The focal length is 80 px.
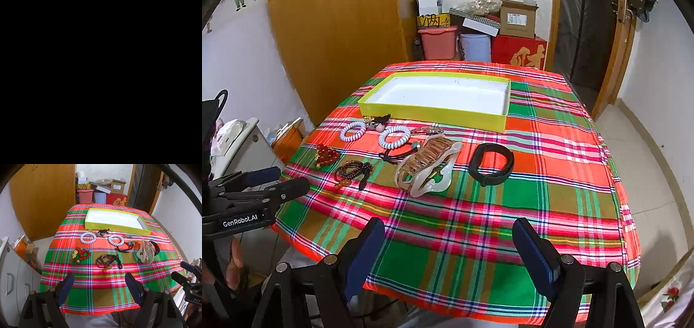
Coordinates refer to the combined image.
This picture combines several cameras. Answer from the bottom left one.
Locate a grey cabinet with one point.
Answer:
(11, 273)

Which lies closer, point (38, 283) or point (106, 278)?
point (106, 278)

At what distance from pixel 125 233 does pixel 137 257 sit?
110 mm

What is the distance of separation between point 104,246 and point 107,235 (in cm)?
5.4

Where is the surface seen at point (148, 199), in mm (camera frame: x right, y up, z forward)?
(1281, 1397, 1387)

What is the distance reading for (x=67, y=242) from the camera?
0.240 meters

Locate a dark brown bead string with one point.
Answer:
(101,262)

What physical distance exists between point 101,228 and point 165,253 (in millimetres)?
297

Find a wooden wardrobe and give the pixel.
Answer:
[43, 195]

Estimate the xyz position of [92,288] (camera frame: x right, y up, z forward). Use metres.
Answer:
(-0.017, -0.081, 0.162)

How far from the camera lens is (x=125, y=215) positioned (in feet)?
1.218

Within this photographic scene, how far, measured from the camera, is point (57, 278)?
165 mm

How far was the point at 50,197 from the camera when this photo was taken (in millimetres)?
523

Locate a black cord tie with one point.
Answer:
[124, 251]

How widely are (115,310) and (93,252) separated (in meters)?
0.164

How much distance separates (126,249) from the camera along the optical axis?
24.1cm

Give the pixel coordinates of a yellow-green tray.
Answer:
(117,224)

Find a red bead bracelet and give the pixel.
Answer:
(87,255)

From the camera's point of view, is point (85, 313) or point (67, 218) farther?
point (67, 218)

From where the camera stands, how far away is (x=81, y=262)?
202 mm

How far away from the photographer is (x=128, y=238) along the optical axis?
27.5cm

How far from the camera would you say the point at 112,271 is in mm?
192

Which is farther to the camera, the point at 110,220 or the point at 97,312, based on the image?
the point at 110,220
